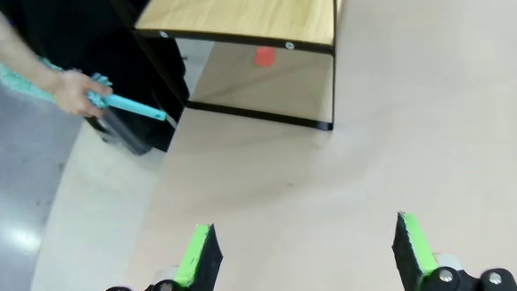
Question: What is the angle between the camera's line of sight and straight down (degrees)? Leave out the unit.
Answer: 24

